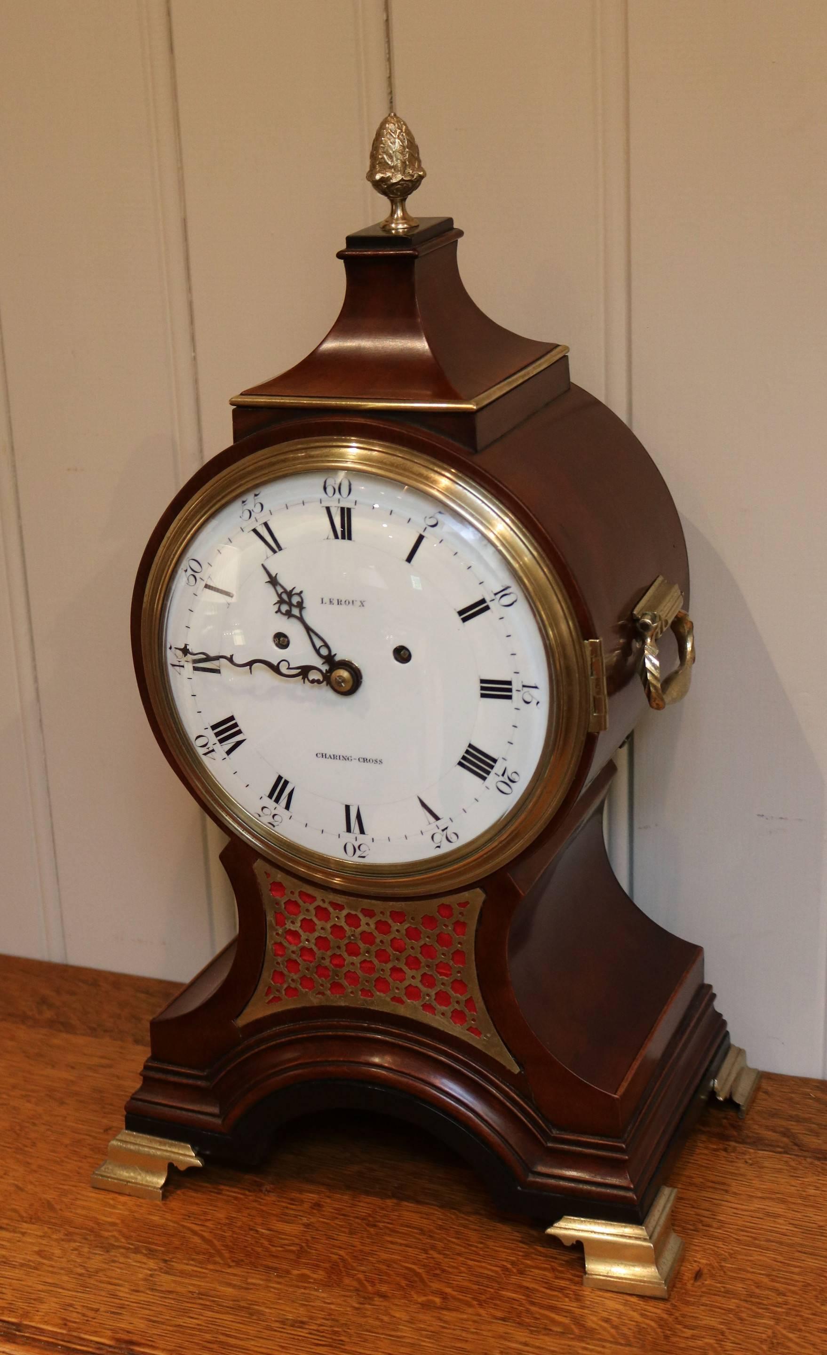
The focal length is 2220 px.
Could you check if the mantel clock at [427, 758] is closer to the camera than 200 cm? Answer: Yes
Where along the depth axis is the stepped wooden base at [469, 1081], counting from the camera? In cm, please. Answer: I'd say 91.6 cm.
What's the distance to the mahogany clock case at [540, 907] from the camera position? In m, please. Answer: The depth is 0.930 m.
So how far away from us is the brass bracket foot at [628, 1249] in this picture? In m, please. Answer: Close to 0.894 m.
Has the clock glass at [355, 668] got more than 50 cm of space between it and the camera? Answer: Yes
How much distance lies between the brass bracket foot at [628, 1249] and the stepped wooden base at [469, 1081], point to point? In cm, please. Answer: Just about 9.2 cm.
